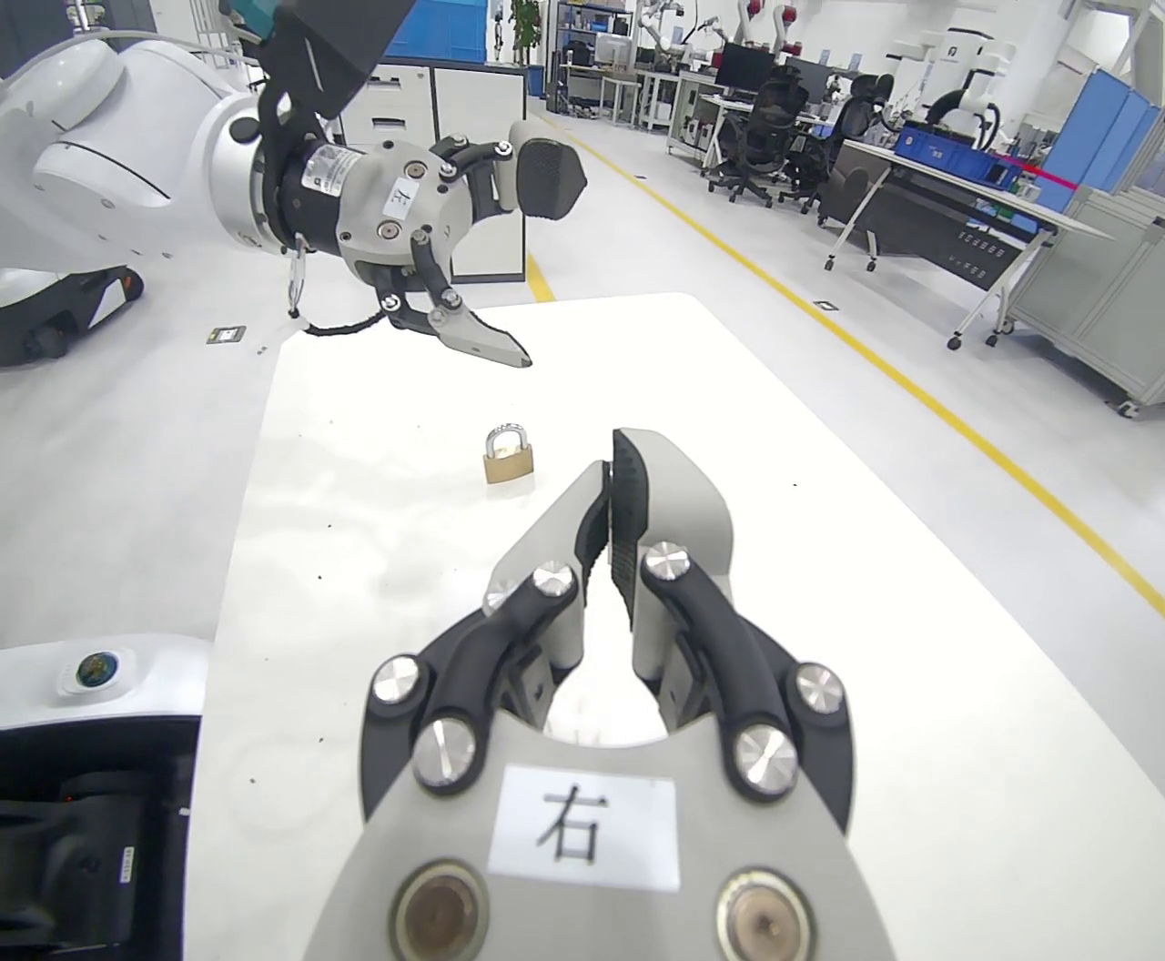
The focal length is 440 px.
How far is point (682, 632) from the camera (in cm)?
7.7
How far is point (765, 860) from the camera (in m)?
0.05
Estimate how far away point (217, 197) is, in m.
0.21
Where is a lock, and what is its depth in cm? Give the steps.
Pixel: (508, 451)
Edges: (503, 425), (511, 479)
Span in pixels = sqrt((511 - 503)**2 + (479 - 425)**2) = 55 px
Physical span ~ 5.0 cm
Depth = focal length * physical span / span in pixels = 440 * 5.0 / 55 = 40.0 cm
